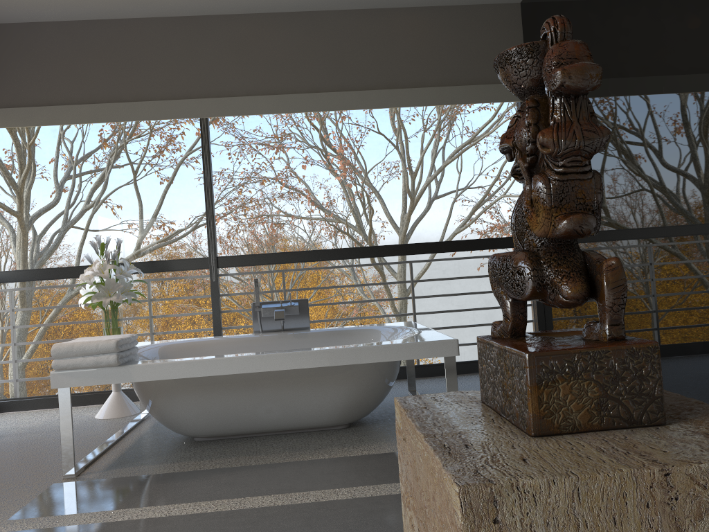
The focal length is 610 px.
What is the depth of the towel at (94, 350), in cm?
302.9
